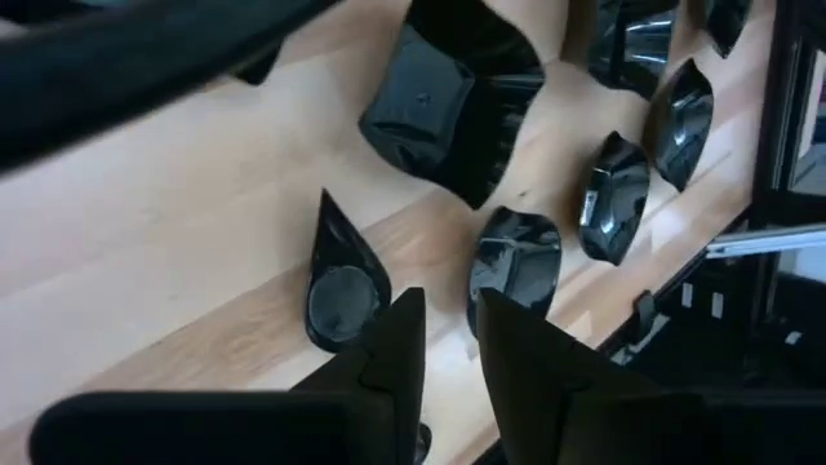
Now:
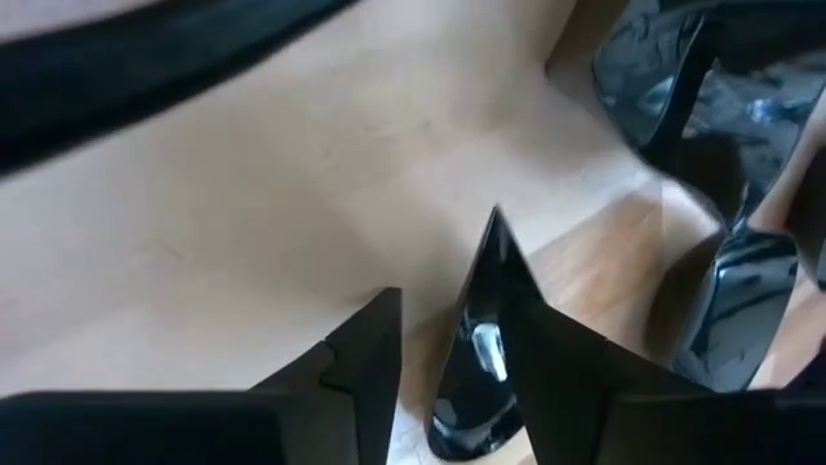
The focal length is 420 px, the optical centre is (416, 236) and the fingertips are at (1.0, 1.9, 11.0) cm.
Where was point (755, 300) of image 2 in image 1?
[536, 253]
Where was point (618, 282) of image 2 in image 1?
[439, 246]
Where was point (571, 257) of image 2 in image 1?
[399, 229]
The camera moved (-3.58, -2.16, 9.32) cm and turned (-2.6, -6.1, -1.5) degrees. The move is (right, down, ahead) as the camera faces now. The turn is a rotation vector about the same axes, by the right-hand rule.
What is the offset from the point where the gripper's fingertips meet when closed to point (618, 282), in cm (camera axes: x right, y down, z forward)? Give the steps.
Same point in image 1: (439, 246)
Lens distortion: small
With the camera's turn undone = (439, 246) rotated by (2.6, 6.1, 1.5) degrees = (484, 228)
Disparity in x = 484 - 618 = -134 px
Pixels from centre = 484 - 416 = 68 px
Depth = (focal length * move right - pixels from centre * move ahead) / disparity = (420 * (-3.58) - 68 * 9.32) / (-134) = (-1503.6 - 633.76) / (-134) = -2137.36 / (-134) = 16.0 cm
Right of the camera = (x - centre x) * depth / focal length = (618 - 416) * 16.0 / 420 = 7.7 cm
Down from the camera = (y - centre y) * depth / focal length = (282 - 236) * 16.0 / 420 = 1.8 cm
From the fingertips = (right, down, depth) - fingertips = (7.7, 1.8, 16.0) - (1.0, 1.9, 11.0) = (6.7, -0.1, 5.0) cm
Is that point where the fingertips would close? no
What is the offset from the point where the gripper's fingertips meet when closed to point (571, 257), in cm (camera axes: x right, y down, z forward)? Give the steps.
Same point in image 1: (399, 229)
Lens distortion: small
With the camera's turn undone = (399, 229) rotated by (2.6, 6.1, 1.5) degrees = (444, 210)
Disparity in x = 444 - 571 = -127 px
Pixels from centre = 444 - 416 = 28 px
Depth = (focal length * move right - pixels from centre * move ahead) / disparity = (420 * (-3.58) - 28 * 9.32) / (-127) = (-1503.6 - 260.96) / (-127) = -1764.56 / (-127) = 13.9 cm
Right of the camera = (x - centre x) * depth / focal length = (571 - 416) * 13.9 / 420 = 5.1 cm
Down from the camera = (y - centre y) * depth / focal length = (257 - 236) * 13.9 / 420 = 0.7 cm
From the fingertips = (right, down, depth) - fingertips = (5.1, 0.7, 13.9) - (1.0, 1.9, 11.0) = (4.1, -1.2, 2.9) cm
Is that point where the fingertips would close? no
